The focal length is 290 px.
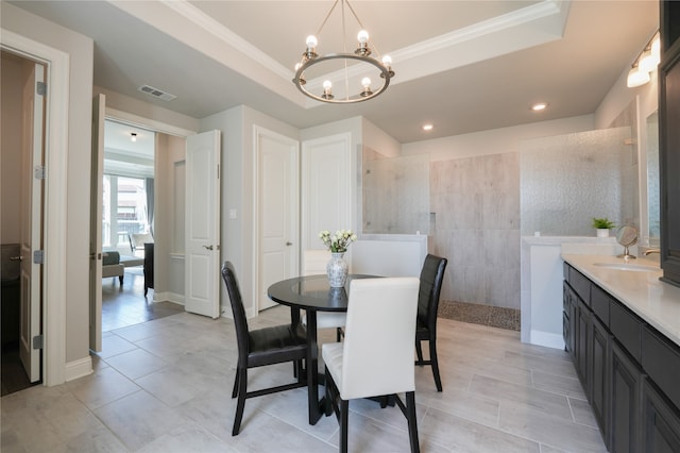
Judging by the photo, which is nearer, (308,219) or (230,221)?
(230,221)

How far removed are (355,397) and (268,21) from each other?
117 inches

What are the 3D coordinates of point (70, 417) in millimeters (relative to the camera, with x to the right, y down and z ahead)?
(-1653, 1170, 1760)

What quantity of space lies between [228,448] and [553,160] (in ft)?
12.0

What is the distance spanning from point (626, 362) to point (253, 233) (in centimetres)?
349

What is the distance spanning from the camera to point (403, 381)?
4.62 feet

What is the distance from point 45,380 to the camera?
2.08m

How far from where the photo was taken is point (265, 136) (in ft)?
12.9

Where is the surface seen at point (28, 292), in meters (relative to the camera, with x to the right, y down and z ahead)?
(-2.42, 0.52, 2.23)

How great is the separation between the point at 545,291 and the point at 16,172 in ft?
18.0

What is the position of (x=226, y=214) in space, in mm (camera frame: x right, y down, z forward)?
(-1489, -161, 3773)

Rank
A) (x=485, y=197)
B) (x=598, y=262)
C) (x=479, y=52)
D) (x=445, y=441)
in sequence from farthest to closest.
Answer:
(x=485, y=197)
(x=479, y=52)
(x=598, y=262)
(x=445, y=441)

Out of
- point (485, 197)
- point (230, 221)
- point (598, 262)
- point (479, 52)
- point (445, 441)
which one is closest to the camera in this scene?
point (445, 441)

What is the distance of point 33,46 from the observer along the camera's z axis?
79.7 inches

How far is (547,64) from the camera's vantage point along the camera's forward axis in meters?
2.67

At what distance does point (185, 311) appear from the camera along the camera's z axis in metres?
3.95

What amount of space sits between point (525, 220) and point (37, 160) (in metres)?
4.32

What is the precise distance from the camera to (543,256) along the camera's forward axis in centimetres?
286

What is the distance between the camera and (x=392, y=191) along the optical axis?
157 inches

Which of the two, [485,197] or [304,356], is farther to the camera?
[485,197]

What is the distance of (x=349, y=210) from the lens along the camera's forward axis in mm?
4098

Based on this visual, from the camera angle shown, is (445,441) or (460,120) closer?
(445,441)

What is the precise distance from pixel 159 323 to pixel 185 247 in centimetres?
110
